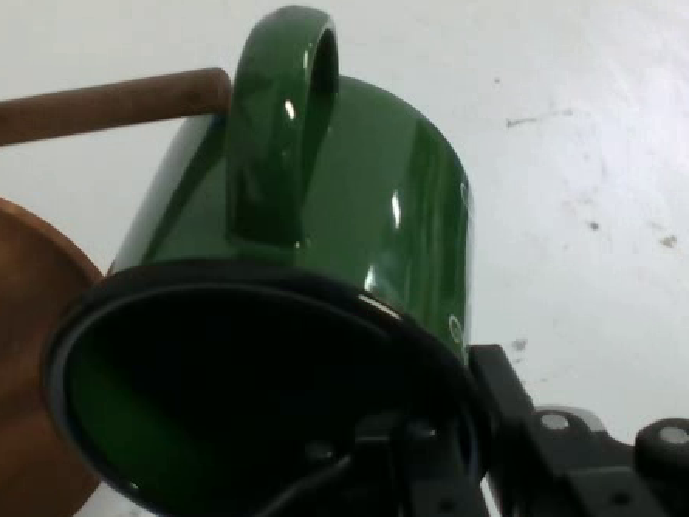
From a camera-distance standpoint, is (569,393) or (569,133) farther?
(569,133)

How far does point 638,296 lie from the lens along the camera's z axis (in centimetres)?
50.7

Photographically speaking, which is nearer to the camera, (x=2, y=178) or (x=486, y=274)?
(x=2, y=178)

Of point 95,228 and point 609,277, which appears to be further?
point 609,277

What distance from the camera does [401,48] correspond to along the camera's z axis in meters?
0.540

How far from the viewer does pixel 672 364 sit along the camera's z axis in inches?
19.24

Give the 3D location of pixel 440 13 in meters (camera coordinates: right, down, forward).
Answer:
(0.058, -0.148, 0.575)

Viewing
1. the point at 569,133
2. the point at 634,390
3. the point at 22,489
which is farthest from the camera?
the point at 569,133

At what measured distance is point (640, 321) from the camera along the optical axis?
49.7cm

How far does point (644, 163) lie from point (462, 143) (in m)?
0.130

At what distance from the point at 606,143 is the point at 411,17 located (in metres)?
0.138

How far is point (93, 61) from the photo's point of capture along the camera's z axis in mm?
439

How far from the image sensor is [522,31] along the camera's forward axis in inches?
23.61

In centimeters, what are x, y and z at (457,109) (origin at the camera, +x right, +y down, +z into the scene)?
(6.3, -8.4, 53.1)

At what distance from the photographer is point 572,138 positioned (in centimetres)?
56.0

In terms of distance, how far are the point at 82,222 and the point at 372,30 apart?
226mm

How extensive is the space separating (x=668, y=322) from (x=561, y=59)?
18.8cm

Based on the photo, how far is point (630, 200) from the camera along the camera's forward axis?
1.803ft

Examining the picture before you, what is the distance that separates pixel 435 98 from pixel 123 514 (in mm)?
300

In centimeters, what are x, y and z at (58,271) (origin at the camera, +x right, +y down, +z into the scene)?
(-11.1, 0.5, 35.9)

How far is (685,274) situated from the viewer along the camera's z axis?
533mm

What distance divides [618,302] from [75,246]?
282 mm

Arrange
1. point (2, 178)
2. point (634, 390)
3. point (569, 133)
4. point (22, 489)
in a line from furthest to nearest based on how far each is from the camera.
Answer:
point (569, 133) > point (634, 390) > point (2, 178) > point (22, 489)
